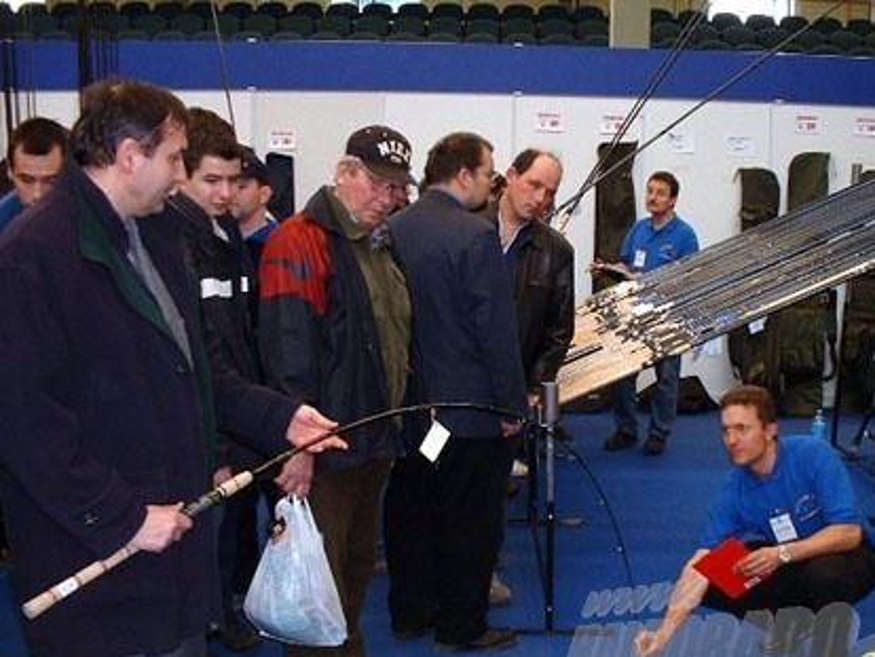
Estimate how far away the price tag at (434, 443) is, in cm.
290.8
